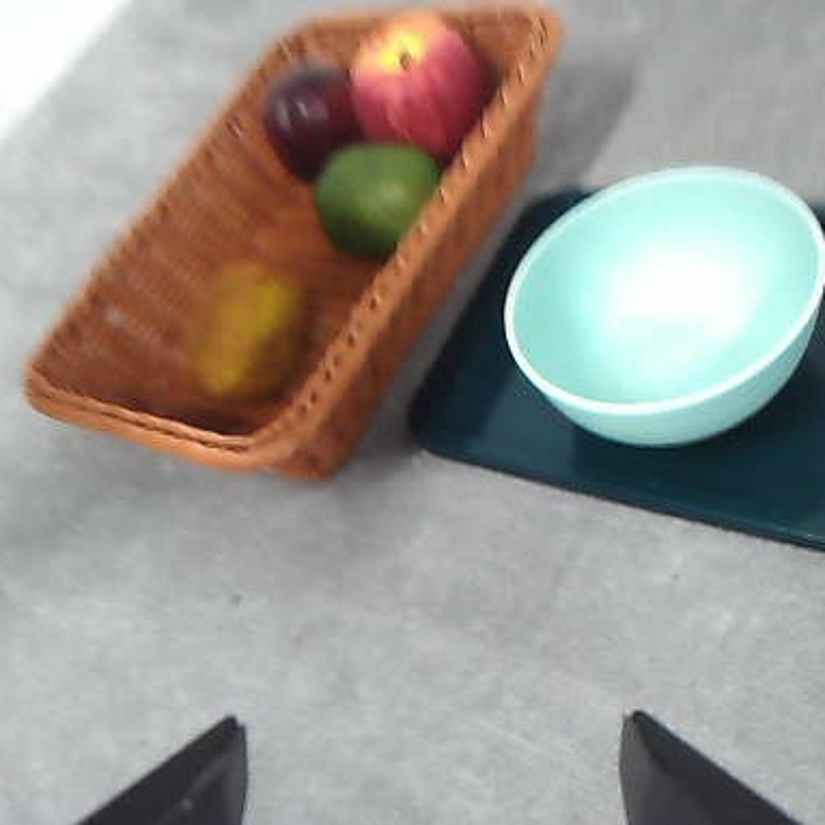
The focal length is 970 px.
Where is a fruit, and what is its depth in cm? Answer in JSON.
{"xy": [375, 188], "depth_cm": 46.9}
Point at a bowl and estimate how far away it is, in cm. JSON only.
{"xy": [662, 311], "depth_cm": 42.2}
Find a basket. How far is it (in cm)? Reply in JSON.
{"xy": [106, 371], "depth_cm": 51.7}
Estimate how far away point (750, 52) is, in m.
0.505
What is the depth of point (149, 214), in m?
0.525
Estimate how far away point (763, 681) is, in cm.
33.5
